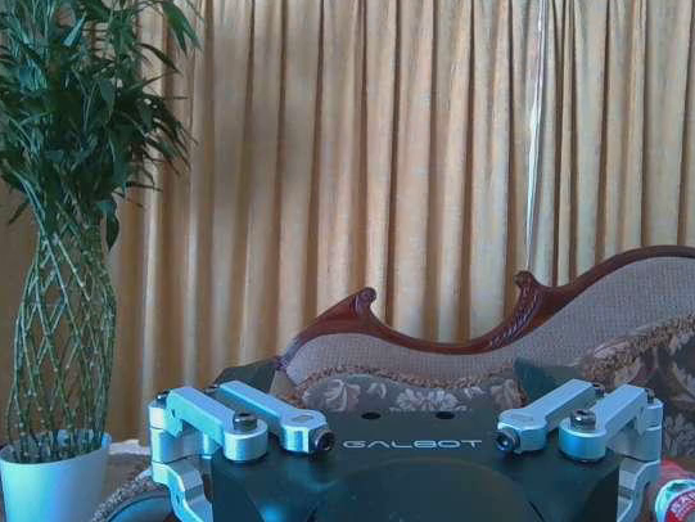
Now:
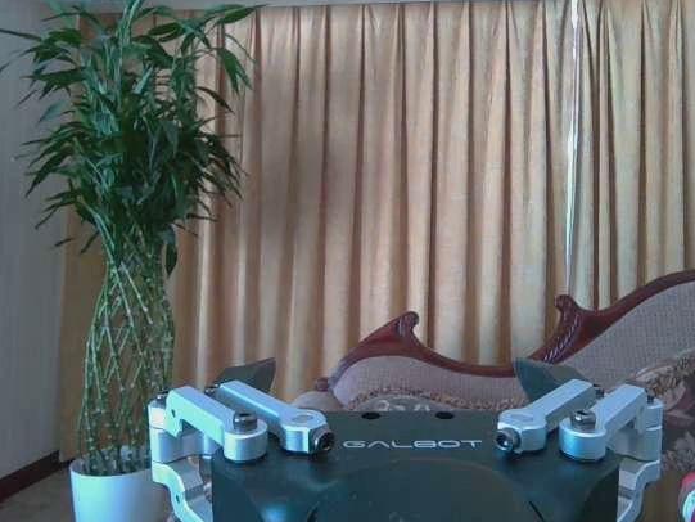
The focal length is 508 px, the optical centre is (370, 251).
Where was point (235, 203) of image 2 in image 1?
[184, 173]
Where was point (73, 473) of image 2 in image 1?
[2, 461]
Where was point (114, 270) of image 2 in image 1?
[46, 242]
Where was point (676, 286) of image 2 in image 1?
[634, 262]
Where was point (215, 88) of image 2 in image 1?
[161, 47]
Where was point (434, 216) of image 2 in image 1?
[394, 190]
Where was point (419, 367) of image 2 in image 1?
[376, 344]
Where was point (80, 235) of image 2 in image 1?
[8, 204]
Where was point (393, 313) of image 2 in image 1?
[351, 289]
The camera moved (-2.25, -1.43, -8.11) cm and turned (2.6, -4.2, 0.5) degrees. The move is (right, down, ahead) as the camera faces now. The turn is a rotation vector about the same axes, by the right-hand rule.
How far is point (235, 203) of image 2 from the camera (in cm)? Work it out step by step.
Match in image 1: (184, 173)
Lens distortion: small
Corrected for the turn = (184, 173) rotated by (-2.6, 4.2, -0.5) degrees = (226, 199)
Shift in x = 226 - 235 = -9 px, too small to triangulate
Estimated depth ≈ 253.8 cm
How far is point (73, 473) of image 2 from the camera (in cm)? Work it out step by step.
Match in image 1: (2, 461)
Lens distortion: small
Corrected for the turn = (2, 461) rotated by (-2.6, 4.2, -0.5) degrees = (51, 480)
Shift in x = 51 - 73 = -22 px
Pixels from centre = 51 - 370 = -319 px
Depth = (focal length · move right - pixels from centre · move ahead) / shift = (508 · (-2.25) - (-319) · (-8.11)) / (-22) = (-1143 - 2587.09) / (-22) = -3730.09 / (-22) = 169.5 cm
